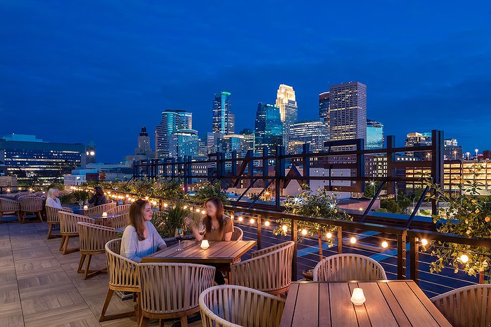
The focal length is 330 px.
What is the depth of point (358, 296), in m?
1.858
